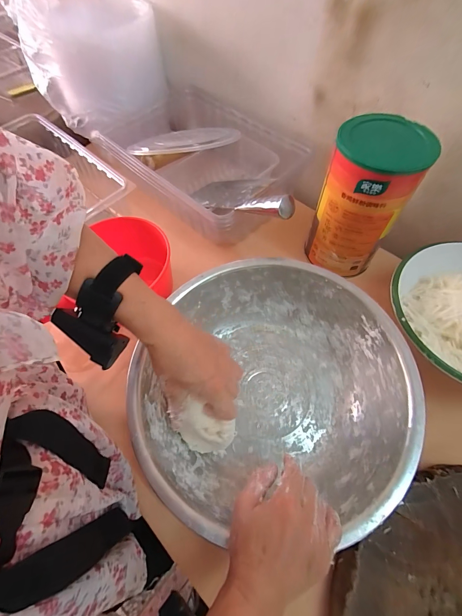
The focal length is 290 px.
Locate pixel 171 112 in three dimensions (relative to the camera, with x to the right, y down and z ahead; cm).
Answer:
(-14.7, -48.1, 70.3)

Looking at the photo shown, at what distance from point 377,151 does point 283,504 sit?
40.6cm

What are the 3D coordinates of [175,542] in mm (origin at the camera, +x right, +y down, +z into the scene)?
(-70, 297, 361)

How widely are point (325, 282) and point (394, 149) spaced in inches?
7.15

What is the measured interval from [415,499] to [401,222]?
0.432 meters

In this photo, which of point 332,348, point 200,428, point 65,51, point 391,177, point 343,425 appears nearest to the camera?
point 200,428

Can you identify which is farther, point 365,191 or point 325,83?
point 325,83

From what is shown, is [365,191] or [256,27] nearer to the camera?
[365,191]

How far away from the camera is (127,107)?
0.607 metres

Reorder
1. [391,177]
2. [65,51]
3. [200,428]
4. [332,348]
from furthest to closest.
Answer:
[65,51] > [332,348] > [391,177] > [200,428]

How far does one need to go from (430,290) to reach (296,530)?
380 millimetres

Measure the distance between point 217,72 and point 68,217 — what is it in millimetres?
606

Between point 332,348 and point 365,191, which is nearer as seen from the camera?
point 365,191

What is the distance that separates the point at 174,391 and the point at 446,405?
408 millimetres

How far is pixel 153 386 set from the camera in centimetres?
38.4

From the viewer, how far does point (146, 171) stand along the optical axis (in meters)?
0.537

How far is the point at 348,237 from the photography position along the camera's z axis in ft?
1.474

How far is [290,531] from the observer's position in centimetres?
24.2

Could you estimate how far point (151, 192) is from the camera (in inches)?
24.90

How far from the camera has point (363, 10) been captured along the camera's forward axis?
39.3cm

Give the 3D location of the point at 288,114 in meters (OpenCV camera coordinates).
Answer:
(0.115, -0.383, 0.567)

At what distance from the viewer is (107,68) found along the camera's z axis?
55.7cm

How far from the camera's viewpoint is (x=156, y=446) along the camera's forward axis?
0.338 metres
